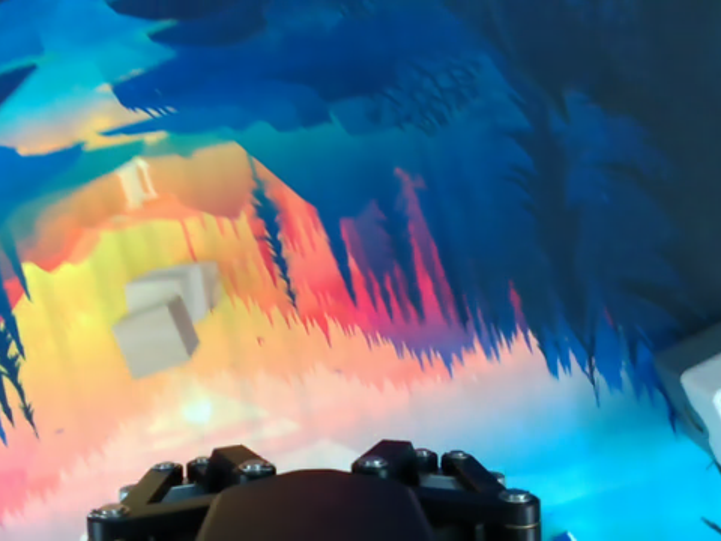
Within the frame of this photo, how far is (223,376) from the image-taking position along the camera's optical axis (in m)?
0.487

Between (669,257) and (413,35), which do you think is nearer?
(413,35)

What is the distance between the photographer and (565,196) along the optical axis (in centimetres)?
48.0

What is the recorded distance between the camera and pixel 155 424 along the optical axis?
48.9 cm

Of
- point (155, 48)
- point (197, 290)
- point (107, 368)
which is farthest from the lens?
point (107, 368)

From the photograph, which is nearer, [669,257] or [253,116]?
[253,116]

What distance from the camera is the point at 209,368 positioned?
0.485m

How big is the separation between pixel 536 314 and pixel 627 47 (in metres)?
0.189

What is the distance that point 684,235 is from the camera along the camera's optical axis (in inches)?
19.30

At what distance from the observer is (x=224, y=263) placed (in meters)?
0.474

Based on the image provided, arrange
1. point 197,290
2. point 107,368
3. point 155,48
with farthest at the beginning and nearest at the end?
point 107,368 > point 155,48 > point 197,290

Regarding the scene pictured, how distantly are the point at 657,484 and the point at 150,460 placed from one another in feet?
1.241

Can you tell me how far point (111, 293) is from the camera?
1.547 feet

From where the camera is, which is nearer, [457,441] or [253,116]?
[253,116]

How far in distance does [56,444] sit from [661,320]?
448 millimetres

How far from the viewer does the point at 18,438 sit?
484 millimetres

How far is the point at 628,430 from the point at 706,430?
2.34 inches

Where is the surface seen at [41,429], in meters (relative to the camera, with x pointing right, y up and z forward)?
(-0.234, -0.116, 0.484)

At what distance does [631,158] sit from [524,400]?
185mm

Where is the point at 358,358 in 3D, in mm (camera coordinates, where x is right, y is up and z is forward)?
(-2, -64, 491)

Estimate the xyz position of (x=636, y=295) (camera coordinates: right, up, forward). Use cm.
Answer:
(19.5, -1.8, 49.6)

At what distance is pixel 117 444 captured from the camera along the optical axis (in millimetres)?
490

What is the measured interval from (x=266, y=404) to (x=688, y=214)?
1.070 feet
